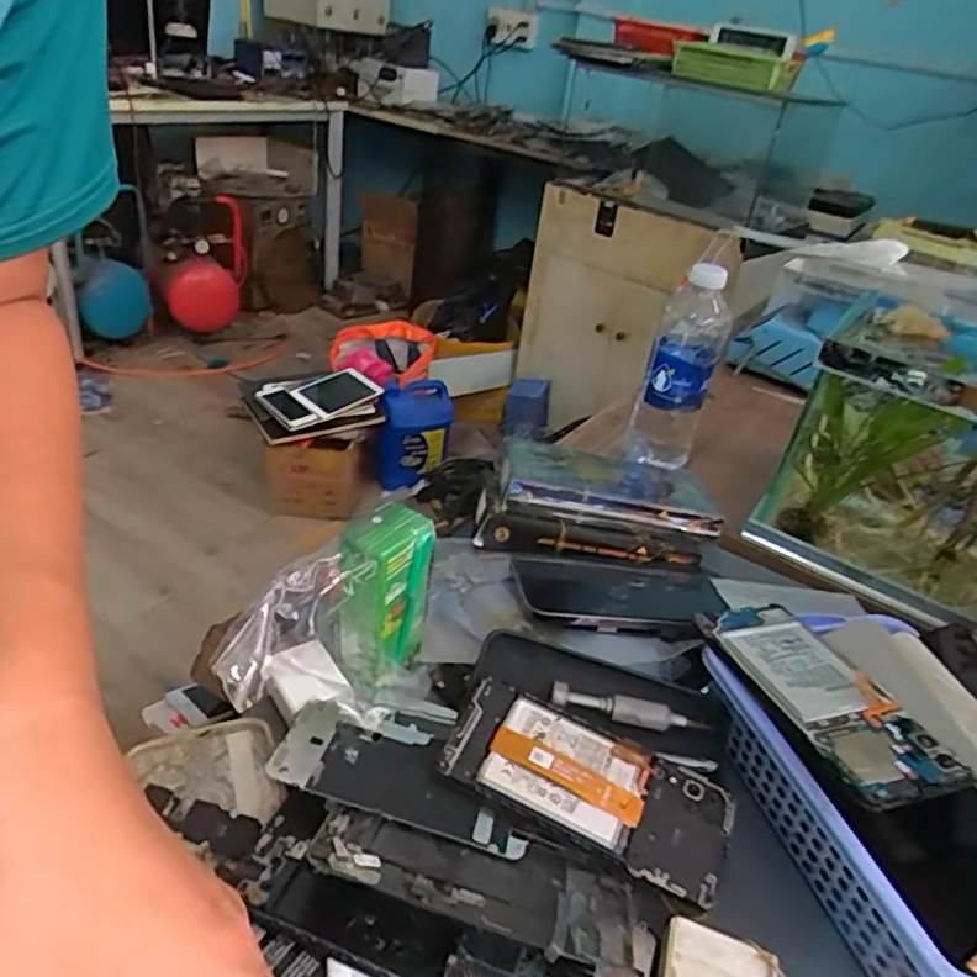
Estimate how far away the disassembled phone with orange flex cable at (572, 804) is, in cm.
42.1
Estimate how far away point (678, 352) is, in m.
0.681
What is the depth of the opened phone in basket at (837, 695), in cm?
43.5
